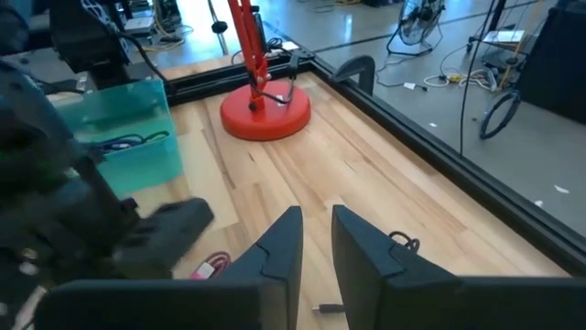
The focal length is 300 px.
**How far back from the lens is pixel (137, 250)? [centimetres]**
About 15.6 centimetres.

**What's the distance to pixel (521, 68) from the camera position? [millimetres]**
Somewhere near 2086 millimetres.

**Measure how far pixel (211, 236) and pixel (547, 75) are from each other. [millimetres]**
Roughly 2411 millimetres.

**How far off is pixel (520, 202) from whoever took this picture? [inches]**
Depth: 12.4 inches.

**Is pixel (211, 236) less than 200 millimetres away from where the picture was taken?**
no

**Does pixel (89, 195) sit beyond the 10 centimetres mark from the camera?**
yes

